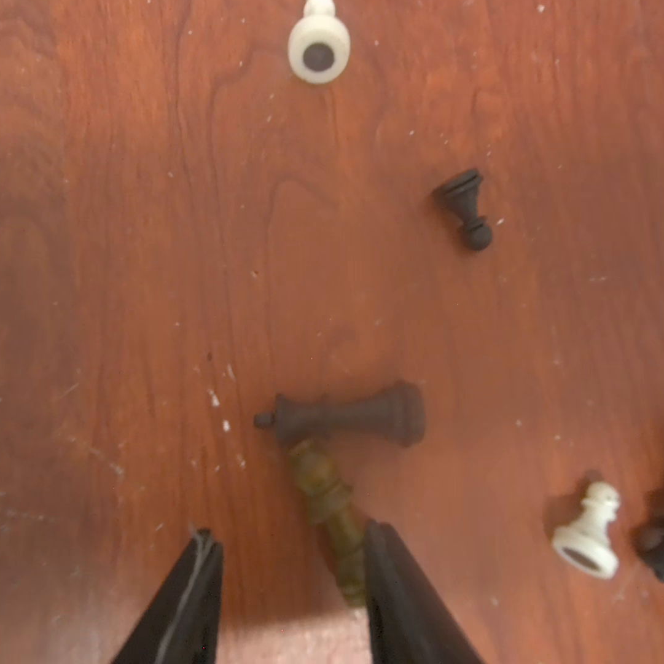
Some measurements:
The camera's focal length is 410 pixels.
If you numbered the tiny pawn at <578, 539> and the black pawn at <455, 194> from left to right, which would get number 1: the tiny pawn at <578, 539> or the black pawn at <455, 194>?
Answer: The black pawn
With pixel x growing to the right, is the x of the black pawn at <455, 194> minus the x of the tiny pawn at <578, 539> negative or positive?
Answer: Negative
